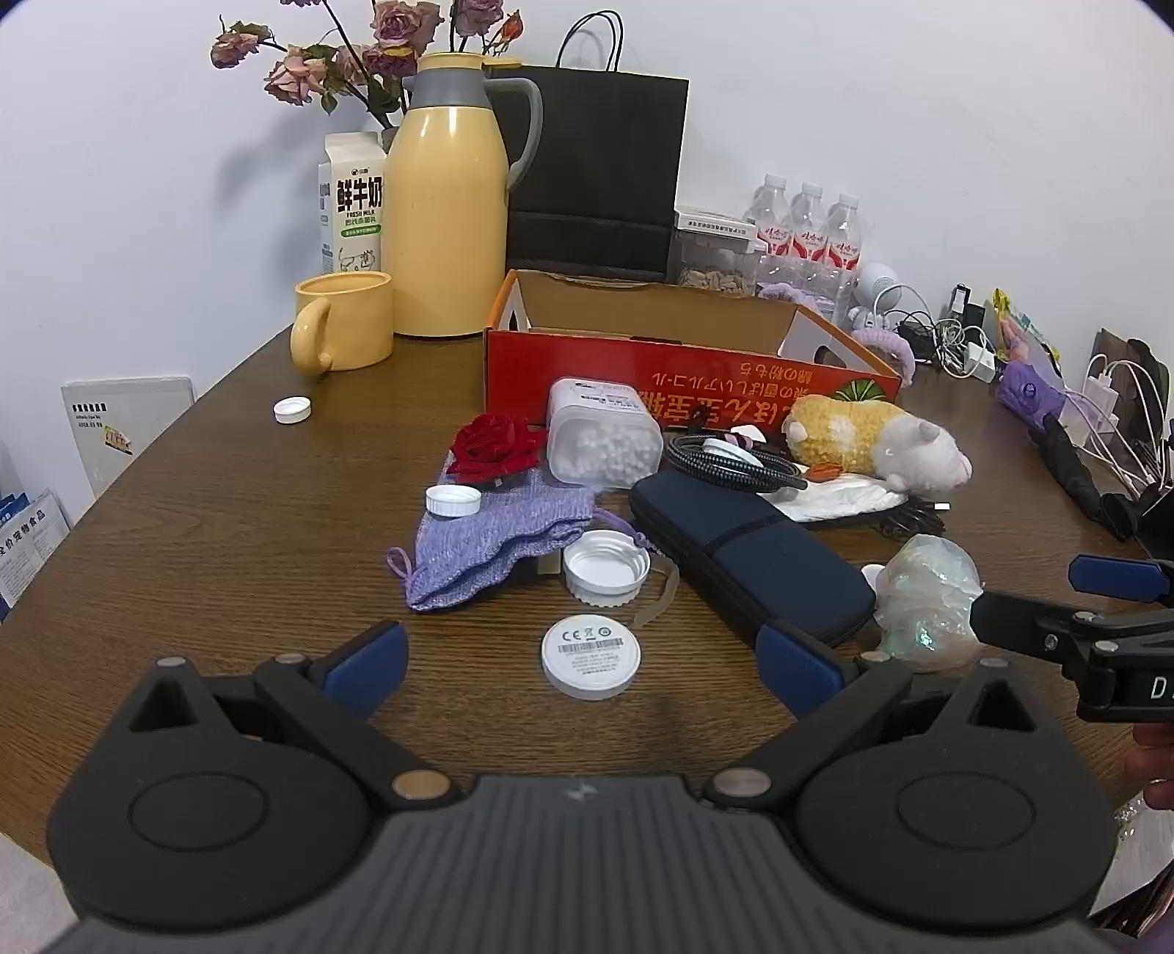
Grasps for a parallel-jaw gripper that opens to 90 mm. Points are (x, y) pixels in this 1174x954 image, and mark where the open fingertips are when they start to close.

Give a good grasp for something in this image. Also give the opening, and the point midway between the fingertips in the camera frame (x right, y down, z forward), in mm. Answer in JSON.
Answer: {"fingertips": [[542, 713], [642, 629]], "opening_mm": 65, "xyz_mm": [5, 74, 220]}

